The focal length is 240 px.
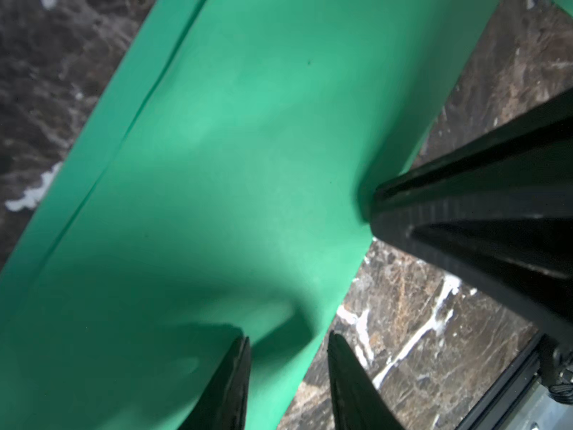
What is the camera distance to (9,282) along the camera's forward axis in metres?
0.065

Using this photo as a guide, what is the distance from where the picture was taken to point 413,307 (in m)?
0.139

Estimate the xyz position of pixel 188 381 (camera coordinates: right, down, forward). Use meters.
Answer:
(-0.036, 0.057, 0.090)

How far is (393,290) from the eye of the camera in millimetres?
129

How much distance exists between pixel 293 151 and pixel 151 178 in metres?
0.047

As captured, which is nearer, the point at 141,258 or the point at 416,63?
the point at 141,258

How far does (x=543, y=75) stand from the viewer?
154 millimetres

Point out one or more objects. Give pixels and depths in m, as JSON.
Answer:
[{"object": "paper", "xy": [226, 167], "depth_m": 0.079}]

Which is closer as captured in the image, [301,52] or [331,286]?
[301,52]

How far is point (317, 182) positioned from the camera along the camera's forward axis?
92 mm

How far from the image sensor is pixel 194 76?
0.071m

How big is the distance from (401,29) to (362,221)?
74 mm

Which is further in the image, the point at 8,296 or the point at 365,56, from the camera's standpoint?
the point at 365,56

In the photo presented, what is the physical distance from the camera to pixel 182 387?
0.293 ft

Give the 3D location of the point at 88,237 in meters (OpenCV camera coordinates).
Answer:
(-0.057, 0.006, 0.070)

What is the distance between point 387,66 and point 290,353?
0.118m

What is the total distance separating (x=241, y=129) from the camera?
0.078 m

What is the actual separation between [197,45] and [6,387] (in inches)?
4.22
